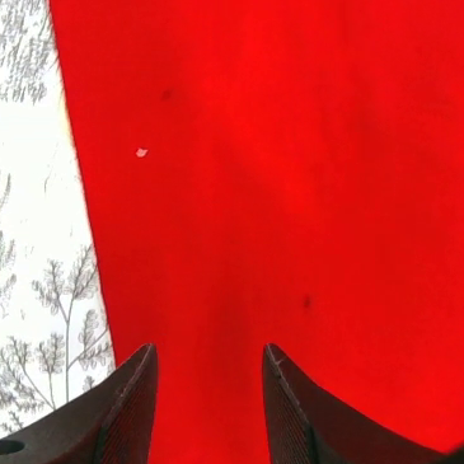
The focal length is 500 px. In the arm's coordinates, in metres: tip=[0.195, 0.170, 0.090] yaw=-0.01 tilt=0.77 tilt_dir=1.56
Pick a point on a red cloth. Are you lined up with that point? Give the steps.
Red cloth: pixel (355, 173)
Spot straight below the gripper: (209, 316)
Error right in the image: about 0.062 m
Error up in the image: about 0.063 m
Image right, in the arm's axes = (cos(yaw), sin(yaw)) = (cos(-0.01), sin(-0.01)) = (1.000, -0.010)
Image up, in the arm's axes = (-sin(yaw), cos(yaw)) = (0.010, 1.000)
Move = error right * image right + error up * image up = 0.062 * (1.000, -0.010) + 0.063 * (0.010, 1.000) = (0.063, 0.062) m
Target = tip + move = (0.195, 0.170) + (0.063, 0.062) = (0.258, 0.232) m
Distance to move = sqrt(0.063^2 + 0.062^2) = 0.088 m
Lined up (within 0.02 m)? 0.088 >= 0.02, so no
